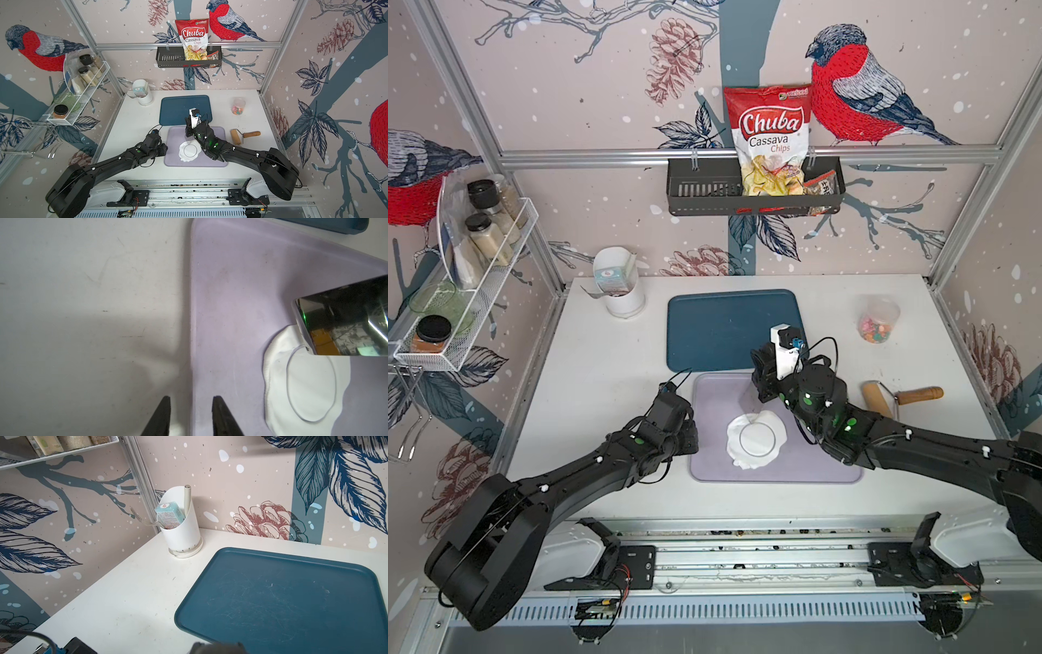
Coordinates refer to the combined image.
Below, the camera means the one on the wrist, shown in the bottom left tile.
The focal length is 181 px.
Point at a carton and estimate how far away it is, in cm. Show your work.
Position in the image: (169, 517)
Endpoints: (163, 503), (177, 526)
Span in the image = sqrt((177 - 163)^2 + (526 - 503)^2) = 27 px
Physical span ≈ 7.5 cm
Depth = focal length * physical span / span in the image = 181 * 7.5 / 27 = 50.3 cm
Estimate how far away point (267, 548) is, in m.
0.537
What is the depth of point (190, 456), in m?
0.586
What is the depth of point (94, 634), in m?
0.404
